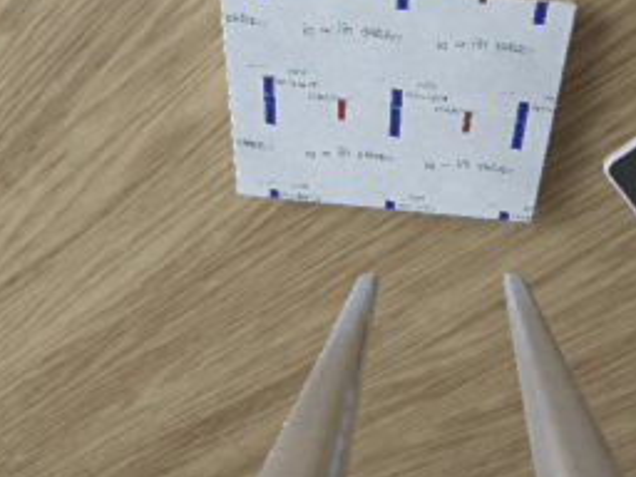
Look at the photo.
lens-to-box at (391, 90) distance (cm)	29.9
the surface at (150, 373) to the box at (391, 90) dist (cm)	36.3
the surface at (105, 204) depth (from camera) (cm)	43.0
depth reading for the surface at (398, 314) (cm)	42.7
